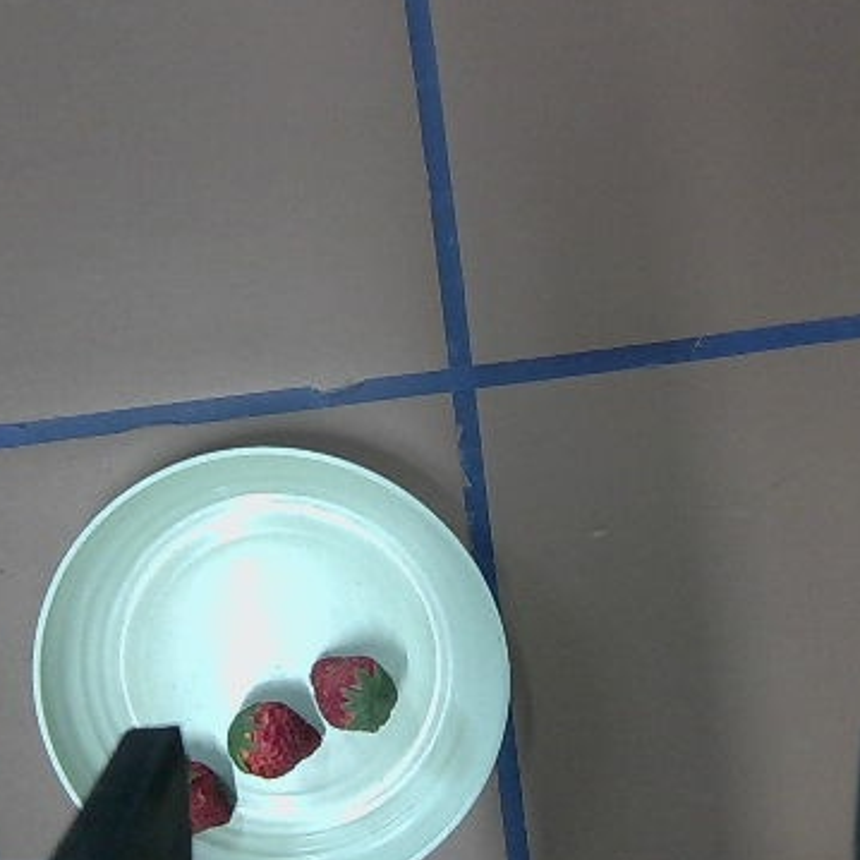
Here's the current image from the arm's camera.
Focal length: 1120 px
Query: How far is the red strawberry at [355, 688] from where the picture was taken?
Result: 18.0 inches.
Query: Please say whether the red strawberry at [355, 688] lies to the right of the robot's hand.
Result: No.
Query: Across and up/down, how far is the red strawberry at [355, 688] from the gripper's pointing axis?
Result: 2.1 inches left and 4.2 inches down.
